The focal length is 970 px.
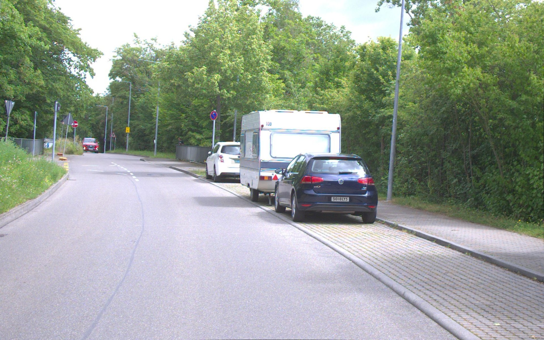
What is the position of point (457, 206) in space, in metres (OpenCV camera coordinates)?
(4.55, 0.96, 23.58)

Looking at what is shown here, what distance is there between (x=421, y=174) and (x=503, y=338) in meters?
20.8

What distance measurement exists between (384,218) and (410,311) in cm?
1196

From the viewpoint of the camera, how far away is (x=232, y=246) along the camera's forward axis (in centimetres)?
1556

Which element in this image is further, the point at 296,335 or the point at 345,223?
the point at 345,223

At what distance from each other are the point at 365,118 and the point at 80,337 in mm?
26371

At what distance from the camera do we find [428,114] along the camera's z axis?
27.5 meters

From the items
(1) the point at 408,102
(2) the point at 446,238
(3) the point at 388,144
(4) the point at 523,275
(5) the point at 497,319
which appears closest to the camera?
(5) the point at 497,319

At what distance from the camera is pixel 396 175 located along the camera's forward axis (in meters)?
31.2

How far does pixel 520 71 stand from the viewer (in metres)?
20.2

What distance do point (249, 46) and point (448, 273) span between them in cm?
3332

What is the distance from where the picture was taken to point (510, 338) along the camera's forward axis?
802cm

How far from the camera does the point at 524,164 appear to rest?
19.8m

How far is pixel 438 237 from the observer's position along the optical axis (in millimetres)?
16998

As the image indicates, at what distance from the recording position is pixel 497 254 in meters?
14.5

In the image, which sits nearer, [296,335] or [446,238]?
[296,335]

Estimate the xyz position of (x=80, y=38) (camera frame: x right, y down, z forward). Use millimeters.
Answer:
(-12341, -8305, 63230)

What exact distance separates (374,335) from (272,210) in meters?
15.9

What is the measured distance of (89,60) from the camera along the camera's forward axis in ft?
222

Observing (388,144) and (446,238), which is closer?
(446,238)

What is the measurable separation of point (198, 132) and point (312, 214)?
50.0 meters

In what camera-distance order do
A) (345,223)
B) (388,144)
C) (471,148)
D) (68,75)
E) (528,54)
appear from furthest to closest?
(68,75) > (388,144) > (471,148) > (345,223) > (528,54)

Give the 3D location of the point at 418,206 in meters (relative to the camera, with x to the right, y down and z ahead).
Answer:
(3.90, 1.03, 25.50)
